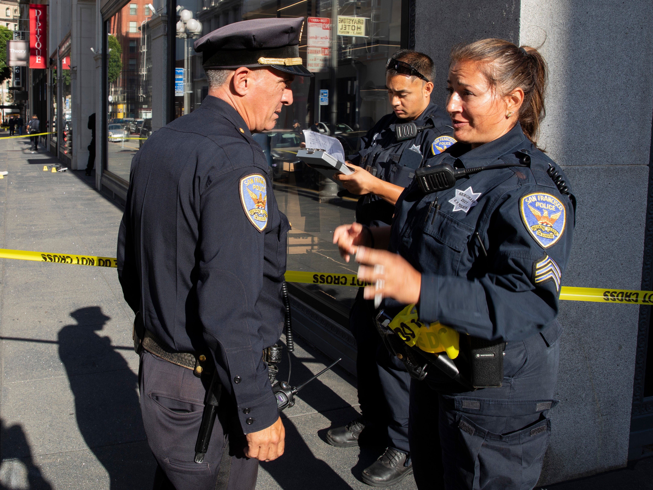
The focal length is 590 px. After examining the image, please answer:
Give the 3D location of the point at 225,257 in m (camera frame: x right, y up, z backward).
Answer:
(-0.28, -0.04, -1.66)

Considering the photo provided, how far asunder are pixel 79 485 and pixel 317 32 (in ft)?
13.0

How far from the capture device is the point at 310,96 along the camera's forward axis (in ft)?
17.9

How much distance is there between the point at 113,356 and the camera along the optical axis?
4.72 meters

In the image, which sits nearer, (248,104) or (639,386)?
(248,104)

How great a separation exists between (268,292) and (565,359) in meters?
1.85

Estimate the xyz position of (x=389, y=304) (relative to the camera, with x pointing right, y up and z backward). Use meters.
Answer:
(0.20, -0.19, -1.86)

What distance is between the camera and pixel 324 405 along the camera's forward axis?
13.3 feet

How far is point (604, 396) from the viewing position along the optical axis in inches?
125

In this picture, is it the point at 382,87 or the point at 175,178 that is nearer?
the point at 175,178

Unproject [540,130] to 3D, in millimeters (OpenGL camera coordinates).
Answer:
(1031, 550, -2860)

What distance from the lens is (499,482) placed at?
70.4 inches

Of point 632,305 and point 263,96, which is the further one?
point 632,305

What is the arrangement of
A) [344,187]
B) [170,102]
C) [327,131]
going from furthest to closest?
[170,102]
[327,131]
[344,187]

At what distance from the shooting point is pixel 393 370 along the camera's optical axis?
10.4 feet

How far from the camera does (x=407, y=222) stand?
1.91 meters

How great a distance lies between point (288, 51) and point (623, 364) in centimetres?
246

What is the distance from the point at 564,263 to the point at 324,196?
3.79m

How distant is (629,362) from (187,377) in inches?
97.7

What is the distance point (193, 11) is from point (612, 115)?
706 cm

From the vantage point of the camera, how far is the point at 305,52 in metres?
5.37

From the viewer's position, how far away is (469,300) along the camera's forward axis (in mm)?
1556

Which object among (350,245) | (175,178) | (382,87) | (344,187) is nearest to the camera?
(175,178)
